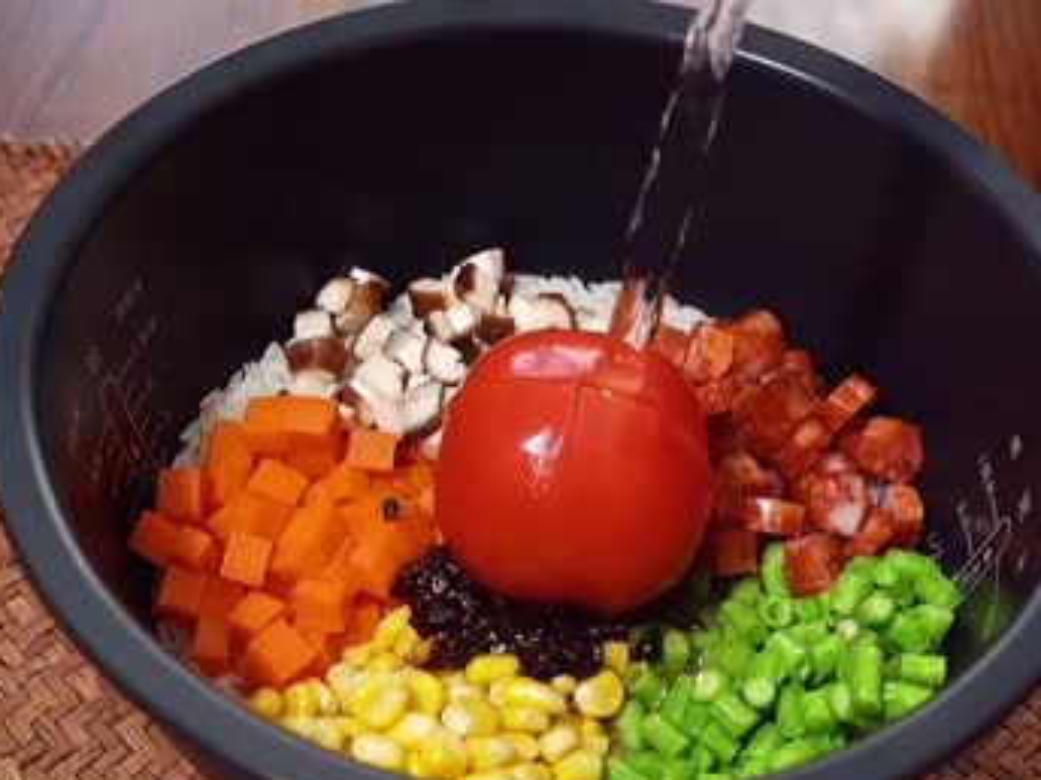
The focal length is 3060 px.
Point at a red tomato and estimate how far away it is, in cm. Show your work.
Location: (573, 473)
Endpoints: (497, 346), (655, 597)
Span in the image = √((655 - 497)² + (597 - 346)²) = 297 px
True span ≈ 7.3 cm
Distance = focal length × true span / span in the image = 3060 × 7.3 / 297 = 75.2 cm
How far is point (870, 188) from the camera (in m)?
0.797
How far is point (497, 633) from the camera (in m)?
0.775
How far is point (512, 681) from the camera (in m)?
0.758
